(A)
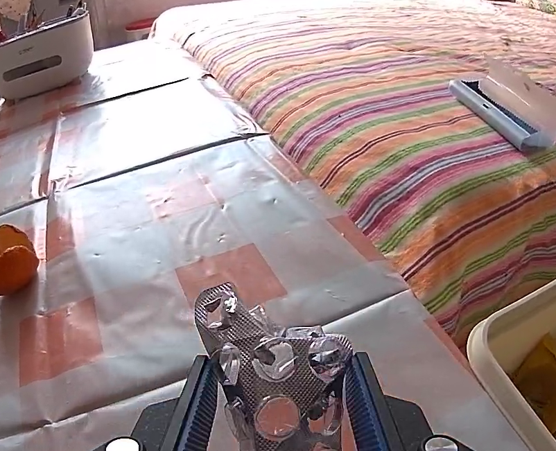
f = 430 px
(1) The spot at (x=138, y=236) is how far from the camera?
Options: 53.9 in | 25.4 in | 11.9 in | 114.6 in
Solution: 11.9 in
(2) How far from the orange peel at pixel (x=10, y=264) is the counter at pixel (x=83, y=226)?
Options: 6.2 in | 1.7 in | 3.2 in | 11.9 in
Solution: 3.2 in
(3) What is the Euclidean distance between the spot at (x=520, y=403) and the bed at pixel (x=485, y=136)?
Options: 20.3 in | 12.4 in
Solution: 12.4 in
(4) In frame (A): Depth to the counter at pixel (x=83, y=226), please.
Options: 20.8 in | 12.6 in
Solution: 12.6 in
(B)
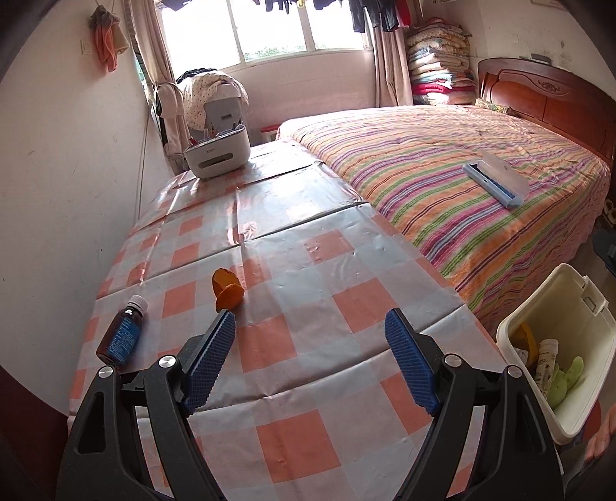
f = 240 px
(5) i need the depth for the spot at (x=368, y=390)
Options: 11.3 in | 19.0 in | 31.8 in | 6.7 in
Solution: 6.7 in
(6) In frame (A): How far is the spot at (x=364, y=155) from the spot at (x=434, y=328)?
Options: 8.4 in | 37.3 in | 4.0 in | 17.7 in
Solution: 8.4 in
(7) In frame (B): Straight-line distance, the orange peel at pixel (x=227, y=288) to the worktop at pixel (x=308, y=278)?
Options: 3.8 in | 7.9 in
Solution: 3.8 in
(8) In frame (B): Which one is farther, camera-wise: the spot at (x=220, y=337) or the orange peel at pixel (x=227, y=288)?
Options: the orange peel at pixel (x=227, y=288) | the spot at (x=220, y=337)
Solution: the orange peel at pixel (x=227, y=288)
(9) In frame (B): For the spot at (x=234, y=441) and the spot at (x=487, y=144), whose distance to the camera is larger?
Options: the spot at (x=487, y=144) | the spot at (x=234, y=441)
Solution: the spot at (x=487, y=144)
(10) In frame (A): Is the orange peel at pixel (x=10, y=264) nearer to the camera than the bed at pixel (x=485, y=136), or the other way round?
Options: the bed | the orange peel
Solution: the orange peel
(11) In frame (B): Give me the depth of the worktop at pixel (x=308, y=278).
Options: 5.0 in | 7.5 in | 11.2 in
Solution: 11.2 in
